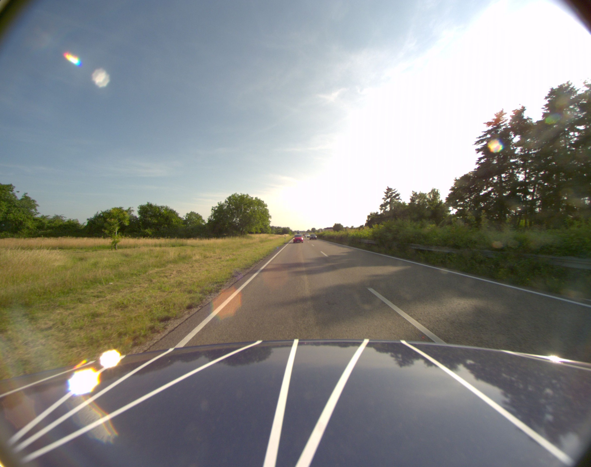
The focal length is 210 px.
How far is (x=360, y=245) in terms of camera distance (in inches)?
843

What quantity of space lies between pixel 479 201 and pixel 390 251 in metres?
24.0

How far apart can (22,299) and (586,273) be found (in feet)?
45.8

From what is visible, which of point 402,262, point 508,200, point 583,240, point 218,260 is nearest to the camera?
point 583,240

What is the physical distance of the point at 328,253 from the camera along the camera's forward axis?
1659 cm

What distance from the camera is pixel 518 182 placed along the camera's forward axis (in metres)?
24.6

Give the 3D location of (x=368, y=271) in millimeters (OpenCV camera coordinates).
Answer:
(3021, 1482, 8723)

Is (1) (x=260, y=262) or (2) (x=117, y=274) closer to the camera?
(2) (x=117, y=274)

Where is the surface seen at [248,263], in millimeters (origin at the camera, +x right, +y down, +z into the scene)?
(-2698, 1536, 11581)

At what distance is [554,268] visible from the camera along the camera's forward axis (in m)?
5.49

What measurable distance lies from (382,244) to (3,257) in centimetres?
2201

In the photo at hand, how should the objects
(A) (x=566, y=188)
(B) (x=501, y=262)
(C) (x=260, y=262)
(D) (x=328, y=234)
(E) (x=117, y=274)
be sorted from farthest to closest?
(D) (x=328, y=234), (A) (x=566, y=188), (C) (x=260, y=262), (E) (x=117, y=274), (B) (x=501, y=262)

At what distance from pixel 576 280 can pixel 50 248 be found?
3521 cm

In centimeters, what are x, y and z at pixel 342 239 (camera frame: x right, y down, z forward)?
(684, 57, 3069)

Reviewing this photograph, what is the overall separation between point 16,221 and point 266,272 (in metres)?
59.9

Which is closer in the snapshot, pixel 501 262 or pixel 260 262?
pixel 501 262

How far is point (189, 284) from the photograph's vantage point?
22.9 feet

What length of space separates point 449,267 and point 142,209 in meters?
50.0

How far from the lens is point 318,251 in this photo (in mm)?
18543

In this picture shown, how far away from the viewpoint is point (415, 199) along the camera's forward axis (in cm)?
4978

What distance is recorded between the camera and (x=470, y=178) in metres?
31.0

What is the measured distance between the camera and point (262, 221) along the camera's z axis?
149ft

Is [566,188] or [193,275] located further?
[566,188]
